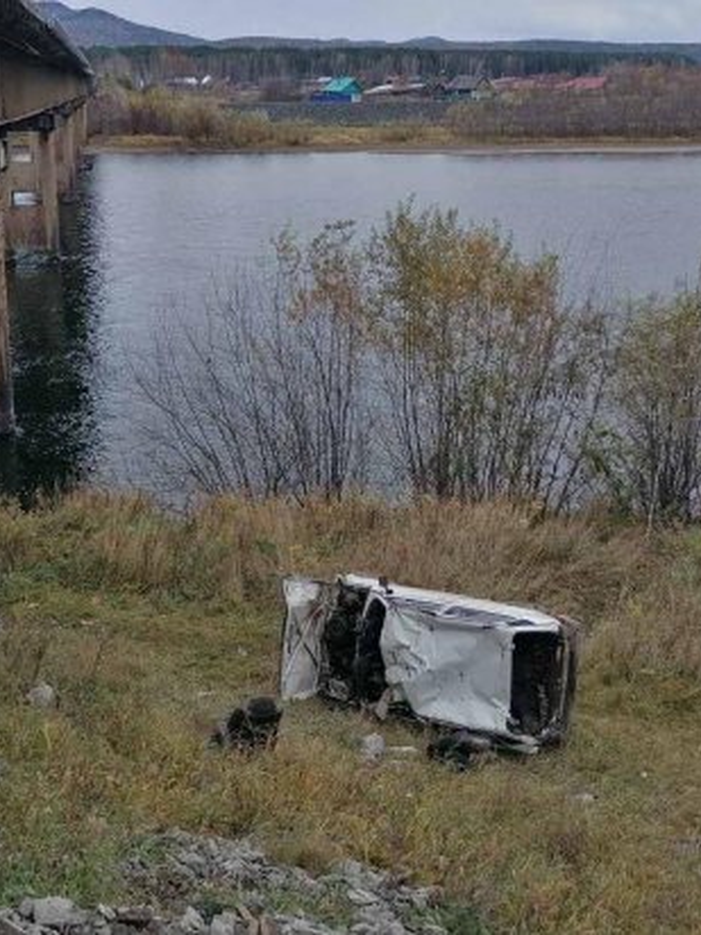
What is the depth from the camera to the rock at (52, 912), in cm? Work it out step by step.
Opposite edges: (28, 912), (84, 912)
Physical size across the view: about 24.4 cm
Size in pixels = 84 - 28 = 56 px
Focal length: about 1180 px
Distance = focal length * physical size / size in pixels = 1180 * 24.4 / 56 = 514.1 cm
